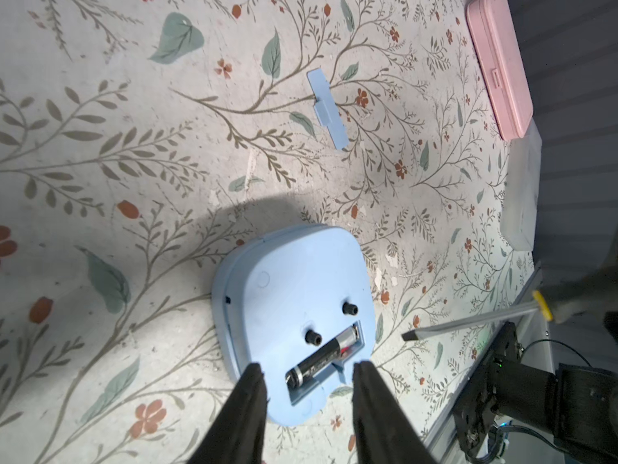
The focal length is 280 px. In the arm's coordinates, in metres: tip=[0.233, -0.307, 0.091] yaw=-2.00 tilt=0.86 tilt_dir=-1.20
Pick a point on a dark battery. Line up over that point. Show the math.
Dark battery: at (321, 357)
Where the gripper would land: (254, 347)
Gap right in the image ≈ 0.041 m
Gap up in the image ≈ -0.014 m
Image right, in the arm's axes = (cos(yaw), sin(yaw)) = (cos(-2.00), sin(-2.00)) = (-0.416, -0.909)
Image up, in the arm's axes = (-sin(yaw), cos(yaw)) = (0.909, -0.416)
Move = gap right × image right + gap up × image up = 0.041 × (-0.416, -0.909) + (-0.014) × (0.909, -0.416) = (-0.030, -0.031) m
Target = tip + move = (0.233, -0.307) + (-0.030, -0.031) = (0.203, -0.338) m
Distance to move = √((-0.030)² + (-0.031)²) = 0.043 m
Already lined up (within 0.02 m)? 0.043 ≥ 0.02, so no
